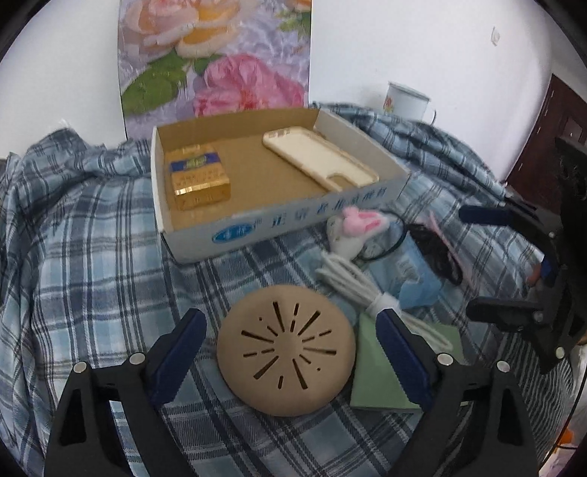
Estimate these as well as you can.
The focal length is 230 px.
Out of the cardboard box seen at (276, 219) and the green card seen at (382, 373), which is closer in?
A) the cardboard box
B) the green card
B
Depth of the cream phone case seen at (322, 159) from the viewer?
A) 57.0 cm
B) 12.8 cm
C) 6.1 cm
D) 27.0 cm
D
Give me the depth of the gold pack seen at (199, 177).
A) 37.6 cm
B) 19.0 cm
B
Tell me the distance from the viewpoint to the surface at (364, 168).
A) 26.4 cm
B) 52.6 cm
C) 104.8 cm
A
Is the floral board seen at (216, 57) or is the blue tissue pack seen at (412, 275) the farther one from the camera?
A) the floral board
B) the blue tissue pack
A
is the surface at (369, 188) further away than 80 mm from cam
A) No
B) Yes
B
